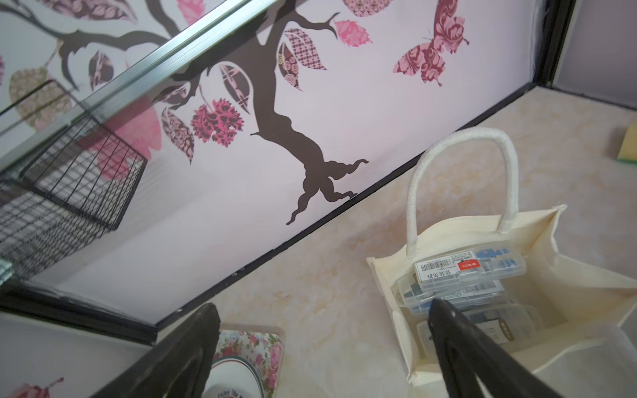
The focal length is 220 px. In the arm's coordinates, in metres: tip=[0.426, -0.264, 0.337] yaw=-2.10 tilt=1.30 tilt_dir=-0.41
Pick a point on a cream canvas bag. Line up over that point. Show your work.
Cream canvas bag: at (582, 297)
Where the gripper would land: below the image
Offset right in the image ≈ 0.197 m
Offset up in the image ≈ 0.058 m
Image right, in the arm's axes = (cos(yaw), sin(yaw)) = (cos(-2.10), sin(-2.10)) = (-0.505, -0.863)
Image up, in the arm's axes = (-sin(yaw), cos(yaw)) = (0.863, -0.505)
Move = offset right × image right + offset up × image up = 0.197 × (-0.505, -0.863) + 0.058 × (0.863, -0.505) = (-0.049, -0.199) m
Goal = tip + move = (0.426, -0.264) + (-0.049, -0.199) = (0.377, -0.463) m
Length of the move = √((-0.049)² + (-0.199)²) = 0.205 m
Already lined up (within 0.02 m)? 0.205 ≥ 0.02, so no
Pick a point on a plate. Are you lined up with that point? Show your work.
Plate: at (233, 380)
Where the gripper would land: below the image
Offset right in the image ≈ -0.300 m
Offset up in the image ≈ 0.034 m
Image right, in the arm's axes = (cos(yaw), sin(yaw)) = (cos(-2.10), sin(-2.10)) = (-0.505, -0.863)
Image up, in the arm's axes = (-sin(yaw), cos(yaw)) = (0.863, -0.505)
Move = offset right × image right + offset up × image up = -0.300 × (-0.505, -0.863) + 0.034 × (0.863, -0.505) = (0.181, 0.242) m
Goal = tip + move = (0.426, -0.264) + (0.181, 0.242) = (0.607, -0.022) m
Length of the move = √(0.181² + 0.242²) = 0.302 m
Lined up (within 0.02 m)? 0.302 ≥ 0.02, so no
